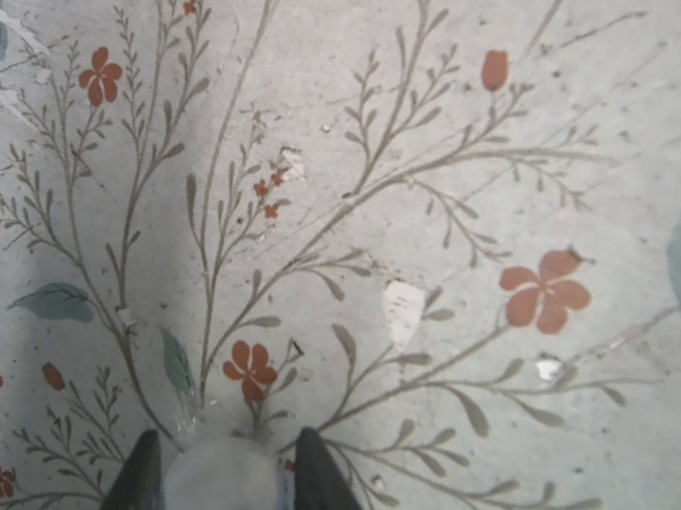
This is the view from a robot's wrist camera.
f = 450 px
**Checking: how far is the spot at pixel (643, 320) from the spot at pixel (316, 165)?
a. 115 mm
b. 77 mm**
b.

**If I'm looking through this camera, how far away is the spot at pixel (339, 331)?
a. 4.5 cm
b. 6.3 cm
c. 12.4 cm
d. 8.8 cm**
c.

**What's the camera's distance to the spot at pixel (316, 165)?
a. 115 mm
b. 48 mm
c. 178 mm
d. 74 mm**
a.

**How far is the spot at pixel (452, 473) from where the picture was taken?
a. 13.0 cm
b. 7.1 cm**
a.

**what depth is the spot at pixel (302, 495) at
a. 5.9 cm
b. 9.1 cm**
b.

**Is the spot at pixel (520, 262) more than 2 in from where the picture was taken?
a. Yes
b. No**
a.

